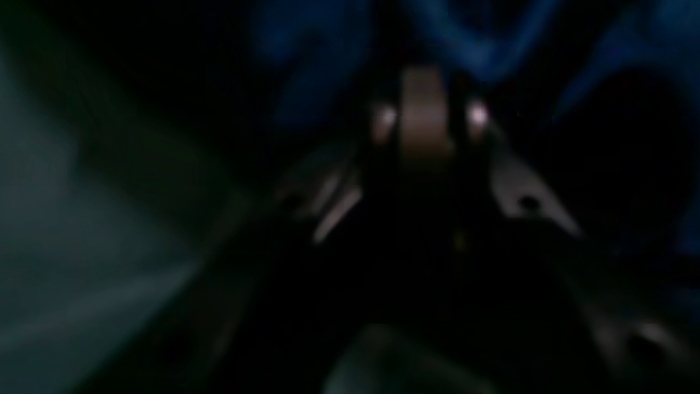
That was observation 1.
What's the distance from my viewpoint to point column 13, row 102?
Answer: 13.5 cm
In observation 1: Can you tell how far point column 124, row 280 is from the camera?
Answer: 13.4 cm
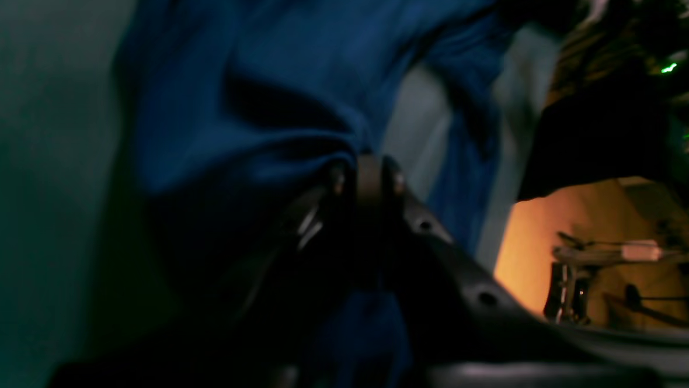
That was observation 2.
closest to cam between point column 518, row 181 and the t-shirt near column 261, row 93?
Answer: The t-shirt near column 261, row 93
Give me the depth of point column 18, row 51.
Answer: 17.7 cm
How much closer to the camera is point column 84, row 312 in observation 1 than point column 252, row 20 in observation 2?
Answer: 10.7 cm
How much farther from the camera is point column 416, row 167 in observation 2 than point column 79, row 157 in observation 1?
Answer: 18.5 cm
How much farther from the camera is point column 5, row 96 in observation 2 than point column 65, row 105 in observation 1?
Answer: 3.3 cm
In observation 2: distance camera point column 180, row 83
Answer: 20.4 cm
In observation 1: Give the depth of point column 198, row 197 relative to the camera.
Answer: 14.2 cm
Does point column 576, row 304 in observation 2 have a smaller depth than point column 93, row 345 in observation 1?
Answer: No
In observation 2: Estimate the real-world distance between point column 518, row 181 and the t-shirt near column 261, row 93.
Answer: 35.8 cm
